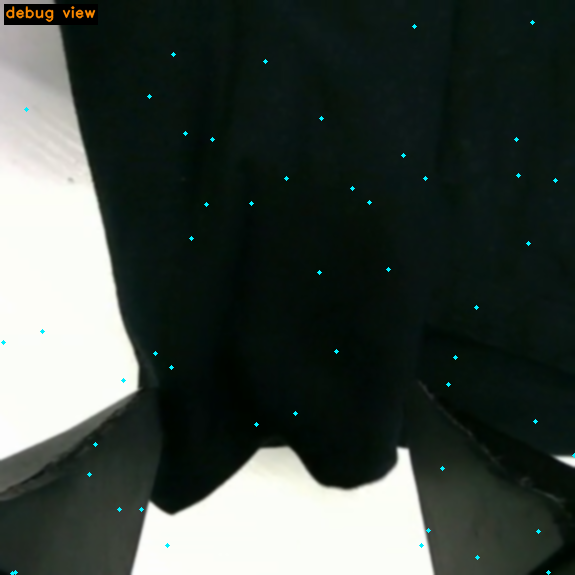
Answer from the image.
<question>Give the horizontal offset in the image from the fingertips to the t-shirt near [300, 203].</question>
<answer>I'd say 0.005 meters to the right.</answer>
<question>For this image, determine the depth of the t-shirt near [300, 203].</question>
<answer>The camera is 0.180 meters from the t-shirt near [300, 203].</answer>
